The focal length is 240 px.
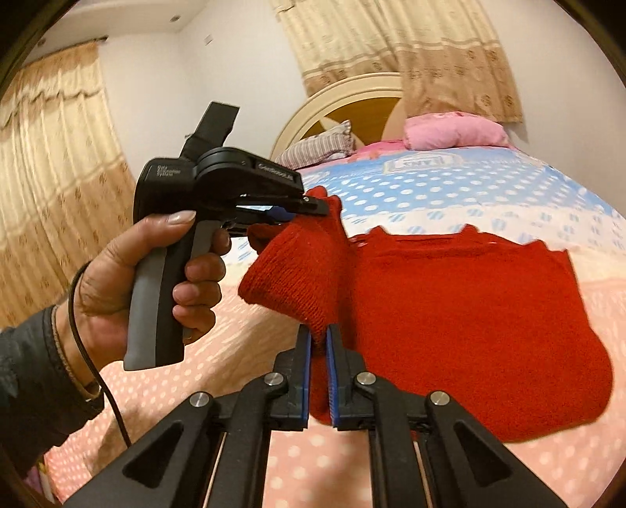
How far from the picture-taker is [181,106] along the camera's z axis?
1622mm

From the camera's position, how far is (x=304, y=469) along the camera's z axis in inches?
4.93

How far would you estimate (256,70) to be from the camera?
57.95 inches

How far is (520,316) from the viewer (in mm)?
156

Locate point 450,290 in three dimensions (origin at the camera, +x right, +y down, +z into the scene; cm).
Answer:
(14.0, 2.2, 22.1)

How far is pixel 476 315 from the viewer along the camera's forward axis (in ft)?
0.594

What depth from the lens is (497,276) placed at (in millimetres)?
212

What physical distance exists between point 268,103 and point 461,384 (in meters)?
2.163

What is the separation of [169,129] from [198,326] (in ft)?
7.440

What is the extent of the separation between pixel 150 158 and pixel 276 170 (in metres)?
2.029

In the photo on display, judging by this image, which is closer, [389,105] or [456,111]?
[456,111]

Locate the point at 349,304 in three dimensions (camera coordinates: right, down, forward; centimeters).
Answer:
(3.6, 3.6, 25.0)

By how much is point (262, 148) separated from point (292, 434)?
2.174 meters

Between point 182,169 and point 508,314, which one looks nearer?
point 182,169

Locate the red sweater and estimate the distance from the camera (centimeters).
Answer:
(450, 313), 19.6 centimeters

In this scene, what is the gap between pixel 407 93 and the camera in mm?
1167

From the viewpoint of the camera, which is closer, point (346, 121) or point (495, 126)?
point (495, 126)

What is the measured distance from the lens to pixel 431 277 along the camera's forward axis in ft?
0.810
